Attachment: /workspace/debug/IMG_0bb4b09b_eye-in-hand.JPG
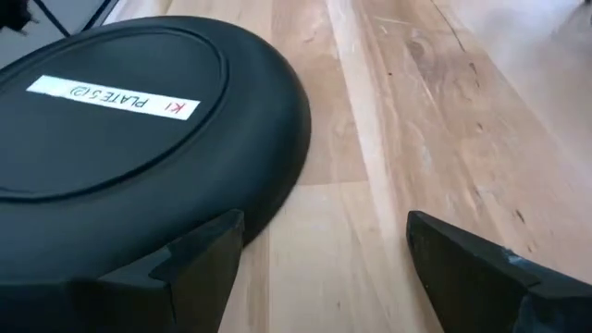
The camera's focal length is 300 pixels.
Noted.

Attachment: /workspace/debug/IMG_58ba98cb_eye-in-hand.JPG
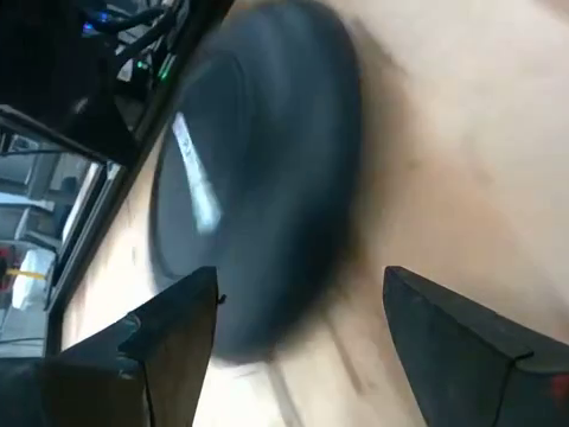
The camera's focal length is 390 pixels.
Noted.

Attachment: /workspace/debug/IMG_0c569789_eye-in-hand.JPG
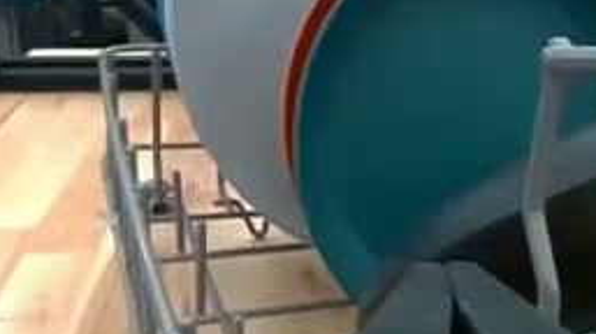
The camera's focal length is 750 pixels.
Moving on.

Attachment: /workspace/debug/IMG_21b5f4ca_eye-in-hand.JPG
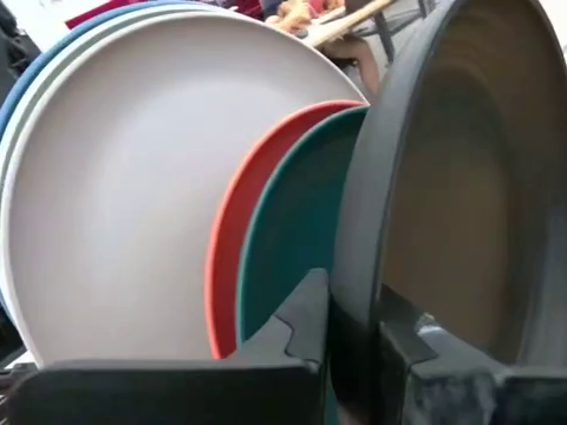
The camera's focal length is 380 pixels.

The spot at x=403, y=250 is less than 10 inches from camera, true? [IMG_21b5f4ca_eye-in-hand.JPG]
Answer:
yes
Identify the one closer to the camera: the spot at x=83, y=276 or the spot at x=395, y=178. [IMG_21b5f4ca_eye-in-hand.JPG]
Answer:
the spot at x=395, y=178
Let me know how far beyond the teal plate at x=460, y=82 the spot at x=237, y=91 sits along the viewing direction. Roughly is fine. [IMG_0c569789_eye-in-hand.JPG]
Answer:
2 inches
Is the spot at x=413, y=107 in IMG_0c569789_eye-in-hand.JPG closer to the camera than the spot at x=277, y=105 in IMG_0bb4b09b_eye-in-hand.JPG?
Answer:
no
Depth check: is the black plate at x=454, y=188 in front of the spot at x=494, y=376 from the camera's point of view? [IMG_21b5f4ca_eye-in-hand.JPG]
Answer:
no
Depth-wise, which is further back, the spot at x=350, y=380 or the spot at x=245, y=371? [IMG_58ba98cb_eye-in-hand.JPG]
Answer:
the spot at x=245, y=371
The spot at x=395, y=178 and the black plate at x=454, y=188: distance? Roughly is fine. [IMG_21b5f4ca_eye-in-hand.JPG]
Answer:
4 inches
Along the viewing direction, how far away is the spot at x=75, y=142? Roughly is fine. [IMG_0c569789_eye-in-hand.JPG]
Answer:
26 inches
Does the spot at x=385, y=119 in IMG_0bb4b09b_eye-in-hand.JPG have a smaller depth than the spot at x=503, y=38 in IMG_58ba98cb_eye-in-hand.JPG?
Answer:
no
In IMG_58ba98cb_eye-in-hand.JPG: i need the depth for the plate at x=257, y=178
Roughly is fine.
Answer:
7 inches
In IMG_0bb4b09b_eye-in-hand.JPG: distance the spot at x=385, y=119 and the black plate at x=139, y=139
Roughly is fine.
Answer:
4 inches
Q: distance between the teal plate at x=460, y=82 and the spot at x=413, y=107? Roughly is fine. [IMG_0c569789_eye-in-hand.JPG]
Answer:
1 inch
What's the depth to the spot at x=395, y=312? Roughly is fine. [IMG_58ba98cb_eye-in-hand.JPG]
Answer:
4 inches
